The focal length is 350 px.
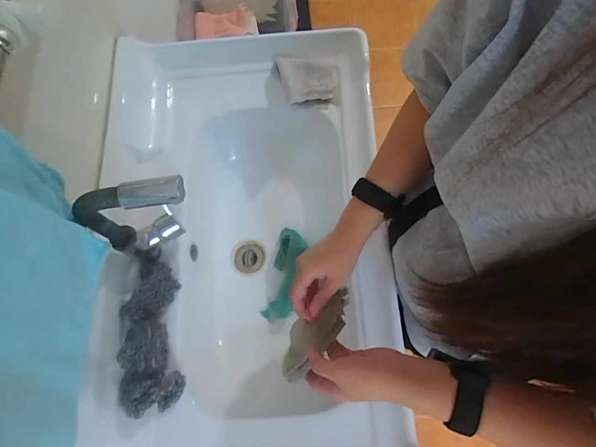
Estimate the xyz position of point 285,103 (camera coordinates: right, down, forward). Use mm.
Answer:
(-24, -226, 659)

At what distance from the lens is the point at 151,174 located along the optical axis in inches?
25.80

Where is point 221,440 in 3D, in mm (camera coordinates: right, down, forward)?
(-113, 323, 523)

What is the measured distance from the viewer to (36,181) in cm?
34.9

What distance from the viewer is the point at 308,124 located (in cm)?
68.0

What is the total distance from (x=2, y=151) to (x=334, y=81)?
0.523 metres

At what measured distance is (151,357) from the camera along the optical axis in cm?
50.5

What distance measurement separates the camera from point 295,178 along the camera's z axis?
28.43 inches

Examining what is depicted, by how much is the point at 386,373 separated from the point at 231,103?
21.46 inches

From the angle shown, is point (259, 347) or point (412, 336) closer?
point (412, 336)

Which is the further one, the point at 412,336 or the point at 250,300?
the point at 250,300

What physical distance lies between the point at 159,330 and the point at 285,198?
1.134 feet

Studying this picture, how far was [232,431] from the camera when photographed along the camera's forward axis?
1.731 feet

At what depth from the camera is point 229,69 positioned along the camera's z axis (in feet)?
2.239

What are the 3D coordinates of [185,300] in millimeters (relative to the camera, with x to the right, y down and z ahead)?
(-213, 145, 662)

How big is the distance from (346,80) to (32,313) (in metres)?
0.595

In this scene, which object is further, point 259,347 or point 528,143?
point 259,347

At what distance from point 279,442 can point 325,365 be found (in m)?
0.223

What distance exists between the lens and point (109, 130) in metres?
0.600

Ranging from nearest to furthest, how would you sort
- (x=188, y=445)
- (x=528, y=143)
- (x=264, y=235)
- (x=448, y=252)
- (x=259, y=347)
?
(x=528, y=143) < (x=448, y=252) < (x=188, y=445) < (x=259, y=347) < (x=264, y=235)

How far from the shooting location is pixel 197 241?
70.8 centimetres

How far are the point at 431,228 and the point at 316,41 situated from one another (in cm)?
44.8

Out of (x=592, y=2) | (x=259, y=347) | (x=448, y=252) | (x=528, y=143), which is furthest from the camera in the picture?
(x=259, y=347)
